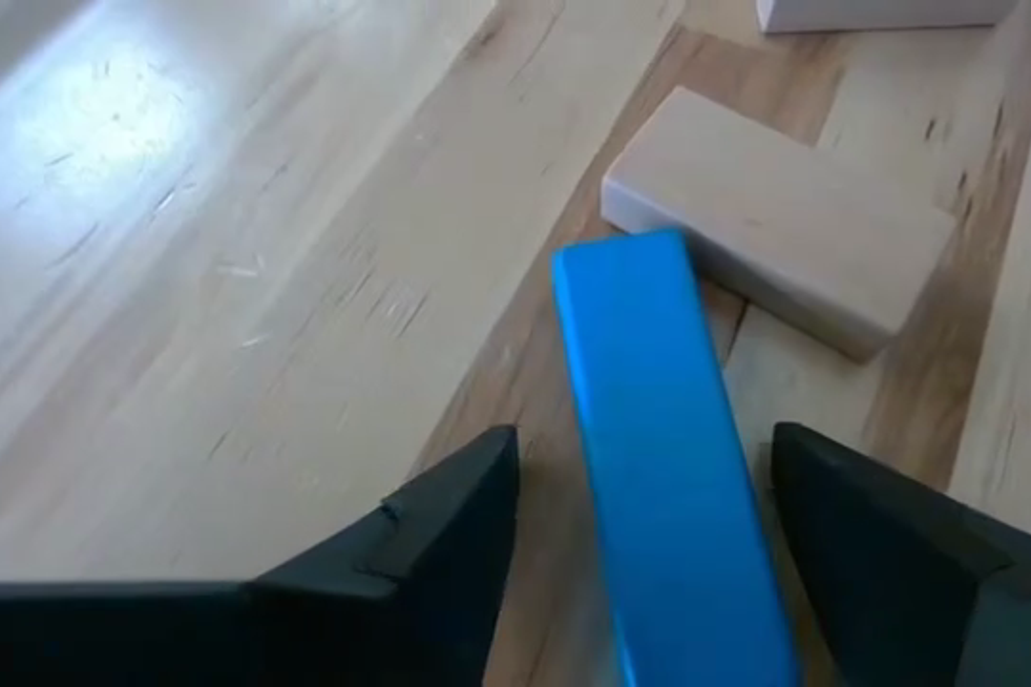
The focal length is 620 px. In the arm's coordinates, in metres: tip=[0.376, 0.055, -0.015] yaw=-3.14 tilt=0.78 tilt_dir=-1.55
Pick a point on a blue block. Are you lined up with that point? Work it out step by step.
Blue block: at (663, 458)
Going straight down, the gripper lands at: (655, 456)
Offset right in the picture ~ 0.000 m
Offset up in the picture ~ -0.003 m
Picture right, in the arm's axes = (cos(yaw), sin(yaw)) = (cos(-3.14), sin(-3.14)) = (-1.000, -0.002)
Picture up, in the arm's axes = (-sin(yaw), cos(yaw)) = (0.002, -1.000)
Move = offset right * picture right + offset up * picture up = 0.000 * (-1.000, -0.002) + (-0.003) * (0.002, -1.000) = (0.000, 0.003) m
Goal = tip + move = (0.376, 0.055) + (0.000, 0.003) = (0.376, 0.058) m
Distance to move = sqrt(0.000**2 + 0.003**2) = 0.003 m
Lined up (within 0.02 m)? 0.003 < 0.02, so yes
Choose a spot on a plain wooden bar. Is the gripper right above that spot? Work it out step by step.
Plain wooden bar: at (776, 241)
Going straight down, the gripper lands at: (655, 456)
Offset right in the picture ~ 0.023 m
Offset up in the picture ~ 0.038 m
Picture right, in the arm's axes = (cos(yaw), sin(yaw)) = (cos(-3.14), sin(-3.14)) = (-1.000, -0.002)
Picture up, in the arm's axes = (-sin(yaw), cos(yaw)) = (0.002, -1.000)
Move = offset right * picture right + offset up * picture up = 0.023 * (-1.000, -0.002) + 0.038 * (0.002, -1.000) = (-0.023, -0.038) m
Goal = tip + move = (0.376, 0.055) + (-0.023, -0.038) = (0.353, 0.017) m
Distance to move = sqrt((-0.023)**2 + (-0.038)**2) = 0.044 m
Lined up (within 0.02 m)? 0.044 >= 0.02, so no
